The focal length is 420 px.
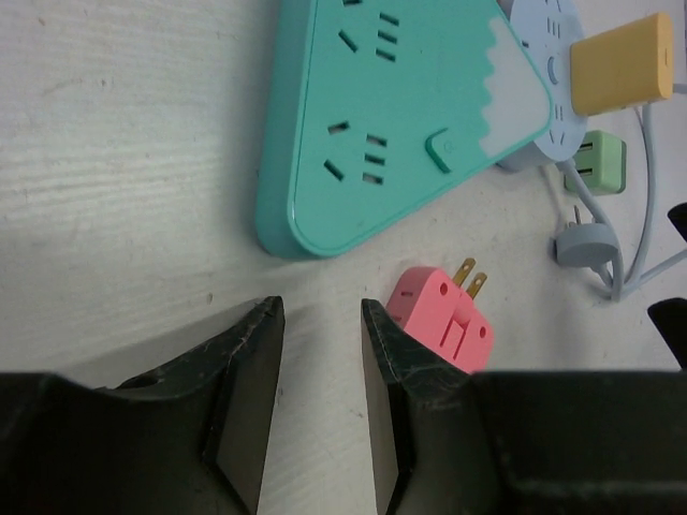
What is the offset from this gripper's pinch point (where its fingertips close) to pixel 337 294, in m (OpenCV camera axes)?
(0.006, -0.003, 0.022)

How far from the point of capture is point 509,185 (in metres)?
0.256

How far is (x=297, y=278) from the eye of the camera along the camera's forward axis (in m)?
0.159

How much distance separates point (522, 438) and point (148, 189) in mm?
122

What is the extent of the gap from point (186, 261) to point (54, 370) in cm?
4.6

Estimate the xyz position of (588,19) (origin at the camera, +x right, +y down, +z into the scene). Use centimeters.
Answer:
(20.0, -19.1, 32.9)

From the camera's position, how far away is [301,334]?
16.1 centimetres

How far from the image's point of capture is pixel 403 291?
7.40 inches

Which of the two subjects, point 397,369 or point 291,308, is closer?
point 397,369

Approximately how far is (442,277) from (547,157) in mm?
99

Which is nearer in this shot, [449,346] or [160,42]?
[160,42]

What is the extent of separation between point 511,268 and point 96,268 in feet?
0.742

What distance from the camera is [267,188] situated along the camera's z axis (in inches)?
5.12

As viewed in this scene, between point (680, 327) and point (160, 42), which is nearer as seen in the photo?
point (160, 42)

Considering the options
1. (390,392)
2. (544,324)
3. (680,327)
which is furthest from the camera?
(544,324)

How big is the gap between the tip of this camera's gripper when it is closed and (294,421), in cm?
4.6

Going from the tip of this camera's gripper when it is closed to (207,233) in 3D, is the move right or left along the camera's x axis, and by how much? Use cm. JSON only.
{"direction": "left", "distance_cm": 3.6}

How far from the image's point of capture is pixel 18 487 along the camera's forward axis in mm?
35

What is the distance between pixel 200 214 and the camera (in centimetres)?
13.5

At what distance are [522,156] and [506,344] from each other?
0.112 m

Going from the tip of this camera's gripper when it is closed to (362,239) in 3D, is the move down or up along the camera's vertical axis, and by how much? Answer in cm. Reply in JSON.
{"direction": "up", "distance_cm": 2.4}

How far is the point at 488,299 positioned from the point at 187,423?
0.212 metres

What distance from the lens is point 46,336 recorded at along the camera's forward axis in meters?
0.109

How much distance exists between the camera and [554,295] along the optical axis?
29.7cm

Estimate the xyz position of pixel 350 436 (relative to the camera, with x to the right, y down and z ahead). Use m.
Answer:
(0.006, 0.074, 0.177)

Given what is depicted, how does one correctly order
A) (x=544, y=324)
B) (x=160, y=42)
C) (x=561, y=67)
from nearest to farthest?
(x=160, y=42) → (x=561, y=67) → (x=544, y=324)

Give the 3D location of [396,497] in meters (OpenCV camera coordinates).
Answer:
(0.011, 0.043, 0.076)
